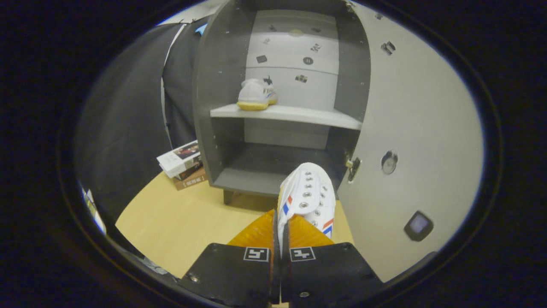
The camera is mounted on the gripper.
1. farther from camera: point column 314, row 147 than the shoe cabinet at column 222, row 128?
yes
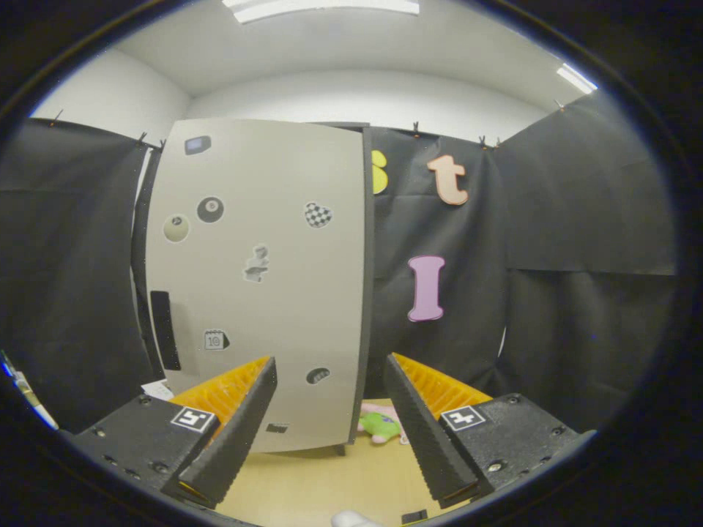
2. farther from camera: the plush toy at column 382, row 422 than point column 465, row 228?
no
